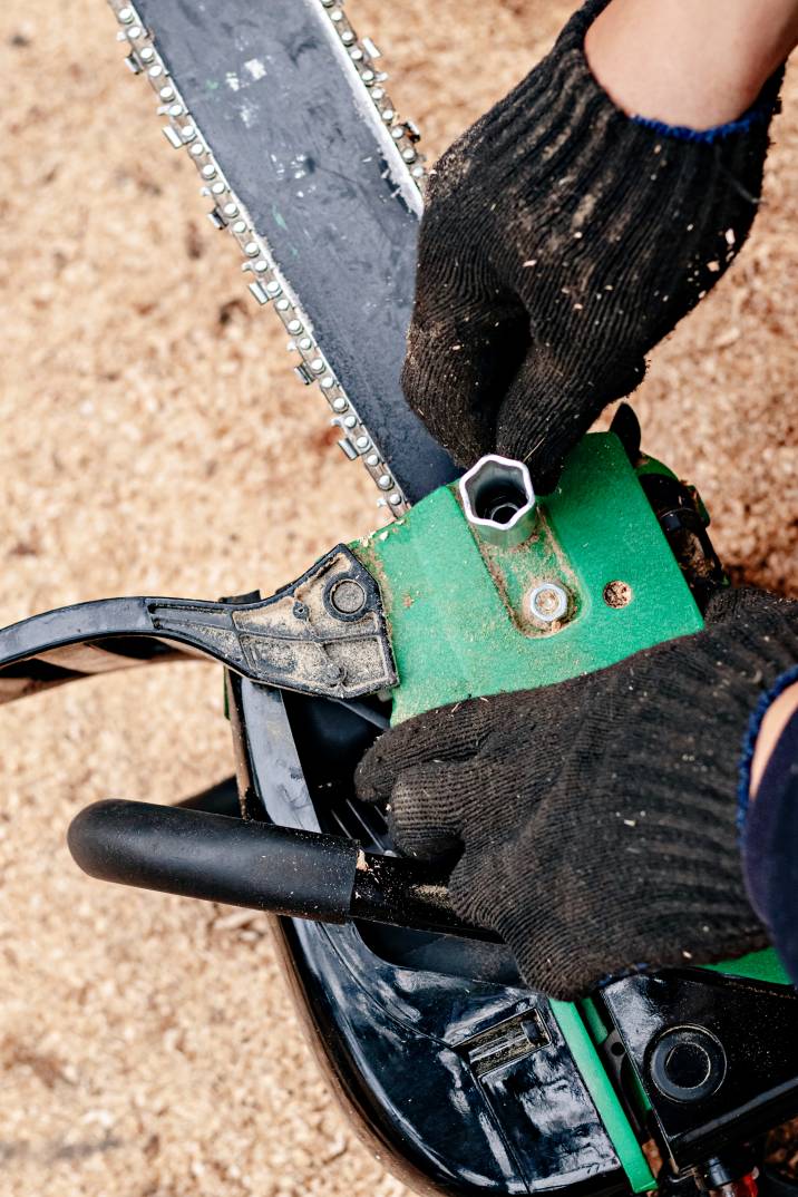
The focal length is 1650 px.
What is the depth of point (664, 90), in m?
0.510
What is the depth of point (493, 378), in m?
0.592
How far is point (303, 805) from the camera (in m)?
0.594
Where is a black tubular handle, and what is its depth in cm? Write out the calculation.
Location: (258, 868)
Endpoints: (70, 828), (494, 936)
Size in pixels = √((494 - 70)² + (936 - 828)²) = 438 px
Actual size ≈ 14.0 cm
Distance from the camera = focal length · actual size / size in pixels = 1650 · 14.0 / 438 = 52.7 cm
